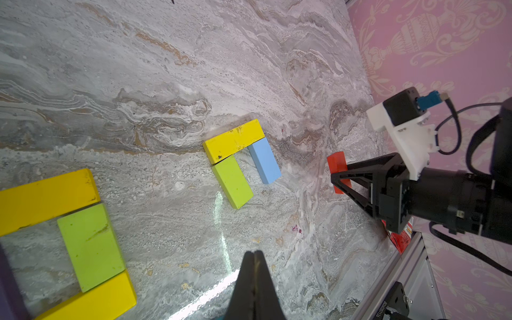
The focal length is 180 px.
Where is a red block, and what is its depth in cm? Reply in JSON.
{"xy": [336, 161], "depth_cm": 28.9}
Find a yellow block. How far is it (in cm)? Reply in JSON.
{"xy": [41, 200], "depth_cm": 14.1}
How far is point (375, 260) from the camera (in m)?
0.40
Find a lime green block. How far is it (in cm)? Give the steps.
Position in the image: (86, 227)
Opposite edges: (79, 211), (104, 281)
Size in the image = √((104 - 79)² + (281 - 211)²) = 74 px
Actual size ≈ 6.0 cm
Depth = focal length · actual size / size in the image = 180 · 6.0 / 74 = 14.6 cm
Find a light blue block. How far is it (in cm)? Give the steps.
Position in the image: (262, 154)
Opposite edges: (256, 141), (273, 181)
Size in the image = √((273 - 256)² + (181 - 141)²) = 43 px
Actual size ≈ 6.0 cm
Depth = focal length · actual size / size in the image = 180 · 6.0 / 43 = 25.1 cm
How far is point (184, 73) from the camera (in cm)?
23.5
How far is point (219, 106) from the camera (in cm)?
25.4
